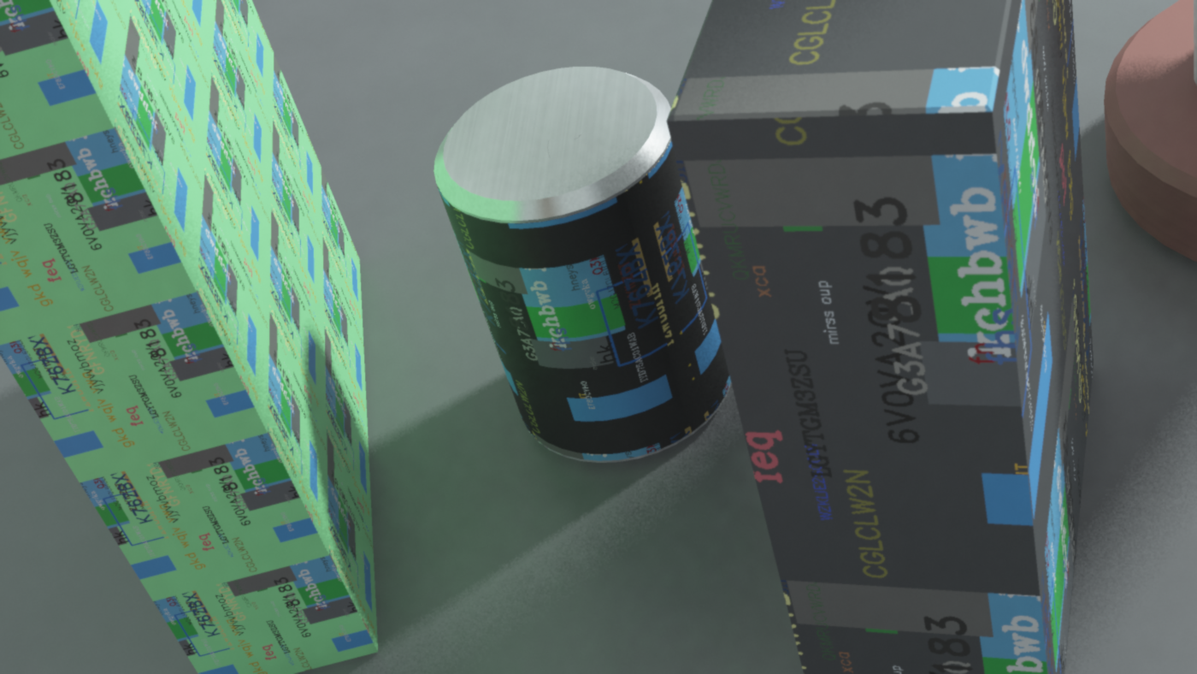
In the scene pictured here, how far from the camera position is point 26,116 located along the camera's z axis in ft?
1.319

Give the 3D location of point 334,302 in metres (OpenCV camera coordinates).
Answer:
(-0.092, -0.012, 0.614)

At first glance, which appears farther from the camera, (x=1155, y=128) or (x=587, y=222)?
(x=1155, y=128)

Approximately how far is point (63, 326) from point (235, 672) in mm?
142

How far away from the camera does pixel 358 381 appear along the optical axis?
61.9cm

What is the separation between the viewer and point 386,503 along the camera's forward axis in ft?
1.917

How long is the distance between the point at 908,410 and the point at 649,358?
0.170 meters

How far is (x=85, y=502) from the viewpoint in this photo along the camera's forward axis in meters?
0.619

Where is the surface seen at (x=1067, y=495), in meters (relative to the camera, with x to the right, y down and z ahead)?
(0.127, 0.043, 0.476)

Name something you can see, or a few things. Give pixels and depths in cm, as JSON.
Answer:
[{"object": "can", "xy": [586, 262], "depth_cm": 51.3}]

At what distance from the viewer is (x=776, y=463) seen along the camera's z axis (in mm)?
403

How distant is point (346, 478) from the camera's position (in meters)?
0.557

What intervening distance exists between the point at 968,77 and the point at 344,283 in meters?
0.353

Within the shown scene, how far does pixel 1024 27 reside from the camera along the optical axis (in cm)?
36.7

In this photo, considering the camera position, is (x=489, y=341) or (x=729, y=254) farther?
(x=489, y=341)

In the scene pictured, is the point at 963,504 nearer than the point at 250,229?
Yes

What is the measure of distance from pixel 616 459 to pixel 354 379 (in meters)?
0.104

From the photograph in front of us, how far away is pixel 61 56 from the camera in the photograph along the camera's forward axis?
393mm
